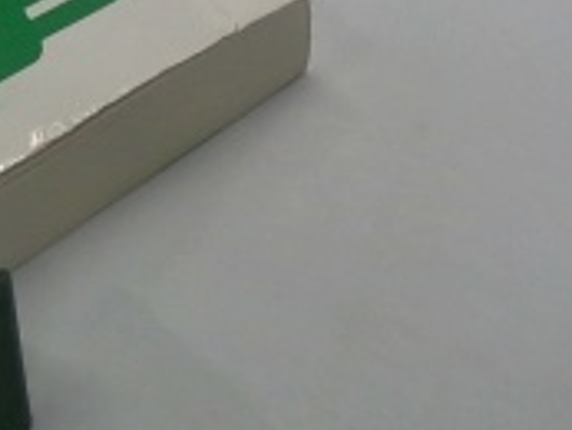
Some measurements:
Input: In this image, is pixel [269, 210] over 9.9in away from the camera?
Output: No
Input: What depth does the camera see pixel [97, 405] at? Reply in plain English.
Output: Pixel [97, 405] sits 3.8in from the camera.
Input: In this photo, does pixel [438, 157] lie less than 6in from the point the shot was taken from?
Output: Yes
Input: Does pixel [424, 286] sit beyond the 2in mark from the camera?
Output: Yes
Input: Does pixel [71, 408] lie farther from the camera than pixel [328, 107]?
Output: No
Input: Does pixel [464, 196] fall at a range of less than 3in from the camera?
Output: No
Input: How much is the distance from pixel [438, 157] to pixel [269, 210]? Reply in plain English.
Output: Measured point to point, pixel [438, 157] and pixel [269, 210] are 1.1in apart.
